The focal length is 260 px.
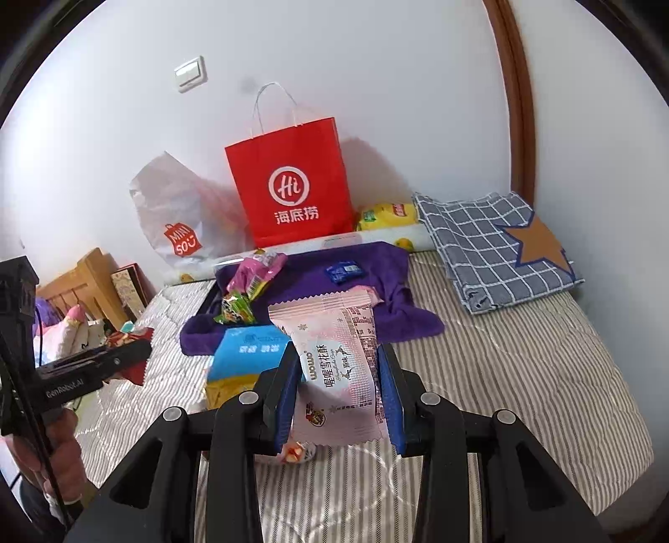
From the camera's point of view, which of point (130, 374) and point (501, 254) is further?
point (501, 254)

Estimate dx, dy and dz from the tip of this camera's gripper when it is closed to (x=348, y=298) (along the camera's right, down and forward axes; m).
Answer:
(0.003, -0.029, 0.010)

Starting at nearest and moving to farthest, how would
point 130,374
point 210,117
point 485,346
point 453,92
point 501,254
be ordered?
point 130,374
point 485,346
point 501,254
point 453,92
point 210,117

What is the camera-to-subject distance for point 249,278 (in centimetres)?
43.2

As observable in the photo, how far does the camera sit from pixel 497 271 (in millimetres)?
358

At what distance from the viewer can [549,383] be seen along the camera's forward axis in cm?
21.6

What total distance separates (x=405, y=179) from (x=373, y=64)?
30.3 centimetres

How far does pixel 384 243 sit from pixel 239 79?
0.53 m

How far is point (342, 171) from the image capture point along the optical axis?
456 millimetres

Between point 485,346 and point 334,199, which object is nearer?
point 485,346

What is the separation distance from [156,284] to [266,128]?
69.4 cm

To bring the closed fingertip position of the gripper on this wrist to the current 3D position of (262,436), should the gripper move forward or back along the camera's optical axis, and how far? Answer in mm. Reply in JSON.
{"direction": "back", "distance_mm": 67}

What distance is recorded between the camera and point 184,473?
1.80 inches

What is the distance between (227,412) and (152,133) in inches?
31.65

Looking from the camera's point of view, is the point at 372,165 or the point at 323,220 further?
the point at 372,165

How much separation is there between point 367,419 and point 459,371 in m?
0.22

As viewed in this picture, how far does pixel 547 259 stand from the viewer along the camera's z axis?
1.151ft

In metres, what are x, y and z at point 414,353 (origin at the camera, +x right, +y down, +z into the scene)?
(0.093, 0.086, 0.307)

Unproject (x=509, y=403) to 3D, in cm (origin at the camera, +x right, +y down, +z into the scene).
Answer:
(18.6, 13.0, 21.6)

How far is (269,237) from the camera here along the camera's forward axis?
1.824 feet

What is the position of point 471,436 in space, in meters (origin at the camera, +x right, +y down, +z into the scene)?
(0.040, 0.046, 0.061)

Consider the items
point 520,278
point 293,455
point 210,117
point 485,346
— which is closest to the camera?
point 293,455

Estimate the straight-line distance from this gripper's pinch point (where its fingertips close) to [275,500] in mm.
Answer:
191

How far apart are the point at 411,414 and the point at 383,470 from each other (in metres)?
0.19

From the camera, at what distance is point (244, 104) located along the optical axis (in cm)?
47.4

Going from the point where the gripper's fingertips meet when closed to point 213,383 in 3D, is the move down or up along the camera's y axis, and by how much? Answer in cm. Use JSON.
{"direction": "down", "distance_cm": 7.2}

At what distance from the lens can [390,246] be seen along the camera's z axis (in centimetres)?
45.9
